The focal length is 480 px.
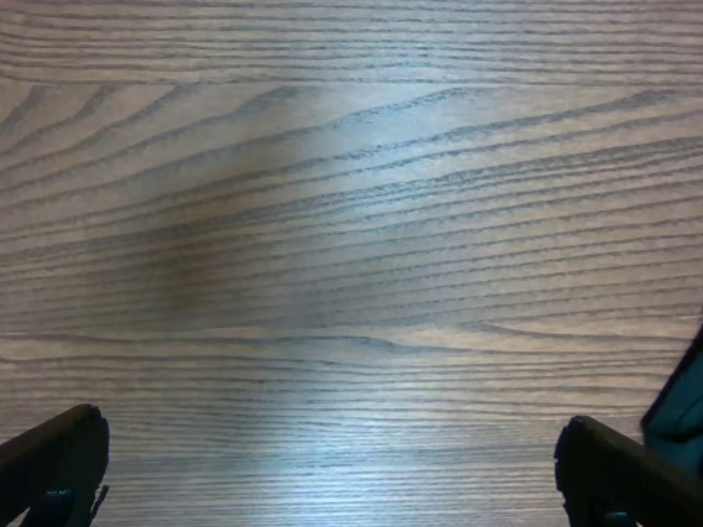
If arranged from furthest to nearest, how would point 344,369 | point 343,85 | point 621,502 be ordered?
point 344,369, point 343,85, point 621,502

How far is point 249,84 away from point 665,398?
0.284 m

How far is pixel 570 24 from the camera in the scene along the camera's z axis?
0.232m

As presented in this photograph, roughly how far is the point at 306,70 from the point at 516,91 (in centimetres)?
10.3

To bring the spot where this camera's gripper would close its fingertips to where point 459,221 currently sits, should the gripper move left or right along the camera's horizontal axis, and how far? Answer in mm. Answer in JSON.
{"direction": "right", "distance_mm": 59}

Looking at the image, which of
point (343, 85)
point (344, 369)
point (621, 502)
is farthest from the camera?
point (344, 369)

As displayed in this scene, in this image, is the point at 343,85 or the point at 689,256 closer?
the point at 343,85

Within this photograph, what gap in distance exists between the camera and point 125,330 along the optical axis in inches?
9.38

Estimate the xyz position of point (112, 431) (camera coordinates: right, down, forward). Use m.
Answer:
(-0.128, 0.089, 0.248)

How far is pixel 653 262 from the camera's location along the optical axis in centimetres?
25.9

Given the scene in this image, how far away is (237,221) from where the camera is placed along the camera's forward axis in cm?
23.4

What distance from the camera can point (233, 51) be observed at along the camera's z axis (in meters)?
0.219

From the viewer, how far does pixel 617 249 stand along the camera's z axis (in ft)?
0.839

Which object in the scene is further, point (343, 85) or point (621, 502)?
point (343, 85)

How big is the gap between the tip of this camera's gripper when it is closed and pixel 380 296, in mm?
155

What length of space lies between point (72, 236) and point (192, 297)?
0.065 m

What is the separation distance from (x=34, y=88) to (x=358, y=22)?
0.502ft

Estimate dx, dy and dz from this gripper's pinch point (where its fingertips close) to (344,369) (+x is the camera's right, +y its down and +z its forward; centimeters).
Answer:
(0.0, 2.3, 15.9)

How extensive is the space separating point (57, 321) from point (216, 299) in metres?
0.080

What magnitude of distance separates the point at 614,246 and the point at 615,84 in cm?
8.2

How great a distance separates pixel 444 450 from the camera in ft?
0.882

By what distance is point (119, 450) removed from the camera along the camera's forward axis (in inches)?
9.84

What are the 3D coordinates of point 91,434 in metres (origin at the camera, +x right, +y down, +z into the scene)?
(-0.049, 0.032, 0.088)

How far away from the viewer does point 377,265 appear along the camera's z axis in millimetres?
245

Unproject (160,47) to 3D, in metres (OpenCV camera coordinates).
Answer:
(-0.088, -0.100, 0.215)

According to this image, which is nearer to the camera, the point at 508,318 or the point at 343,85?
the point at 343,85

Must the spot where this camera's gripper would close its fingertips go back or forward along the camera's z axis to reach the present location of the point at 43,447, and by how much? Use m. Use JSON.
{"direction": "back", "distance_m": 0.022}
